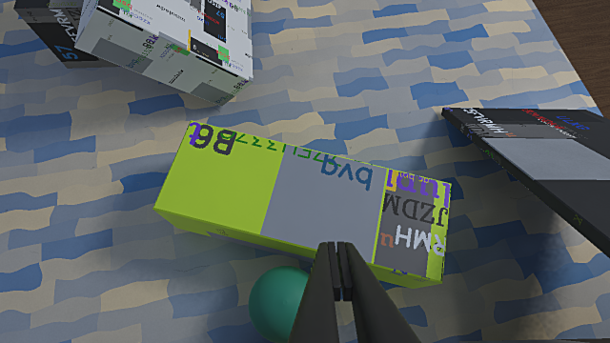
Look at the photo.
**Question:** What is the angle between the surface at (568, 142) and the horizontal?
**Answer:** around 40 degrees

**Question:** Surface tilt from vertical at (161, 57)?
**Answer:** around 0 degrees

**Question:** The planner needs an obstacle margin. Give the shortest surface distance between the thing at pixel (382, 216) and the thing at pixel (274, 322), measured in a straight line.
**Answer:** around 0.7 cm

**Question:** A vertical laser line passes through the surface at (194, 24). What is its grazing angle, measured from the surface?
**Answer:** around 47 degrees

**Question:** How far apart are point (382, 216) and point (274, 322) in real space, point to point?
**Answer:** around 7.0 cm

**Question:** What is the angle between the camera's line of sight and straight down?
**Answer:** around 22 degrees

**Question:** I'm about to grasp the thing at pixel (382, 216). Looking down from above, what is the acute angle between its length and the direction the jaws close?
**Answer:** around 13 degrees

